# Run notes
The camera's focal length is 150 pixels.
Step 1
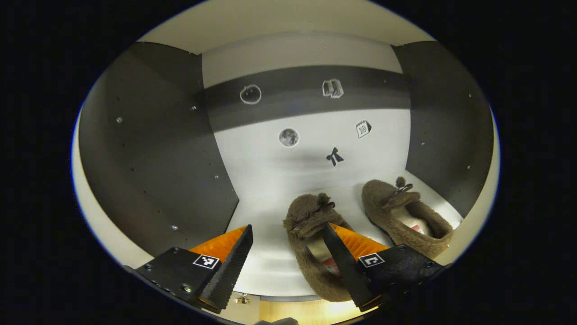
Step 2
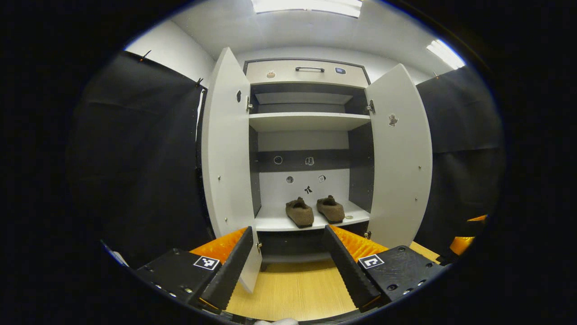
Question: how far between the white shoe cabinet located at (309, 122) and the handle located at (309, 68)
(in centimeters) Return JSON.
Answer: {"estimate_cm": 27.0}

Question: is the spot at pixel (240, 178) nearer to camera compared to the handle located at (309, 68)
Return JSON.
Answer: {"estimate": true}

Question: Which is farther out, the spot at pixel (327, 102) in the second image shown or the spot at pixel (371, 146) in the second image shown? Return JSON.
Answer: {"estimate": "spot at pixel (327, 102) in the second image shown"}

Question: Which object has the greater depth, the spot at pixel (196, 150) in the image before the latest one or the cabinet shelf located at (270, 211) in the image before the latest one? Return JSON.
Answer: {"estimate": "cabinet shelf located at (270, 211) in the image before the latest one"}

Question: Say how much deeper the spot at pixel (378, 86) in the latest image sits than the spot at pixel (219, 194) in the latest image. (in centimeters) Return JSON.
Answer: {"estimate_cm": 11.5}

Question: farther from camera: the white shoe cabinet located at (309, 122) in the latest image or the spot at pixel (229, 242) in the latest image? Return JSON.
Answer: {"estimate": "white shoe cabinet located at (309, 122) in the latest image"}

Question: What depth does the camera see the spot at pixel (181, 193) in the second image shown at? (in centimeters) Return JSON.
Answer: {"estimate_cm": 78.2}

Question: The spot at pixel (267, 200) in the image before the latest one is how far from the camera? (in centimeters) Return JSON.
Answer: {"estimate_cm": 35.0}

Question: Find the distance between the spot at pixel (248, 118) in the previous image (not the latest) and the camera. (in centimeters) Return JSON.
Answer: {"estimate_cm": 27.3}

